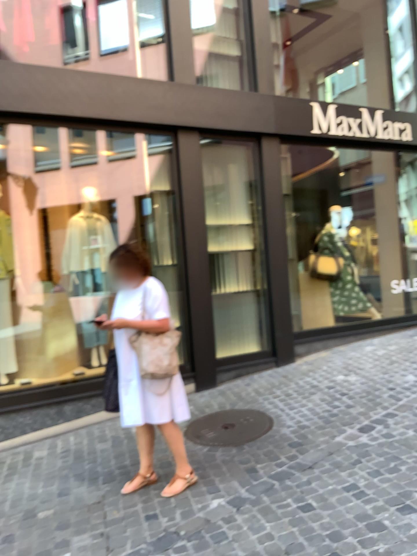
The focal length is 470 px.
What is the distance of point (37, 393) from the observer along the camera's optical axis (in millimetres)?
4223

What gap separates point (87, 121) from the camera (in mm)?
4531

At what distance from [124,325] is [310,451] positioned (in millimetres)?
1548

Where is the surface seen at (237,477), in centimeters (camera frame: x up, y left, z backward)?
(-130, -18, -303)

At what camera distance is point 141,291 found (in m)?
2.96

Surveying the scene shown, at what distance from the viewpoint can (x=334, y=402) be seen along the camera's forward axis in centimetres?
409

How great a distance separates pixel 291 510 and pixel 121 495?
1.09 m

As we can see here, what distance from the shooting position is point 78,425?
429 centimetres

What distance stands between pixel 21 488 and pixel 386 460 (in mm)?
2470

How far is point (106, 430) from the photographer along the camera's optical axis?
4.12m

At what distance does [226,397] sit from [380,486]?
213cm

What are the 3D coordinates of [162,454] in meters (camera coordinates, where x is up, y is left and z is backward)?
(-1.30, 0.34, -3.43)

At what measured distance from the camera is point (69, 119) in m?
4.43

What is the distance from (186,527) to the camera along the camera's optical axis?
2.58 m

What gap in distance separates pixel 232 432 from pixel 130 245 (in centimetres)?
174

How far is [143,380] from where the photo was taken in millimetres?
2896

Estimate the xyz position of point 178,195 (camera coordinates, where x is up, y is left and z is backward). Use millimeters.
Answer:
(859, 332, -4992)
